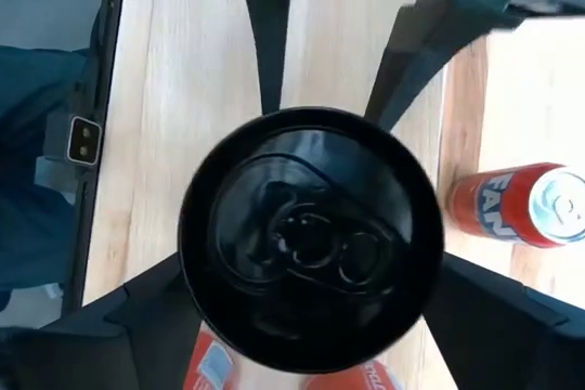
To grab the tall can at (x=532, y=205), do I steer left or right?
Right.

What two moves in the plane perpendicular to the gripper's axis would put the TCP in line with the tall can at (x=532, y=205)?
6.5 inches right and 1.5 inches down.

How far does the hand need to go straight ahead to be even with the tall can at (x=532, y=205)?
5.3 inches.

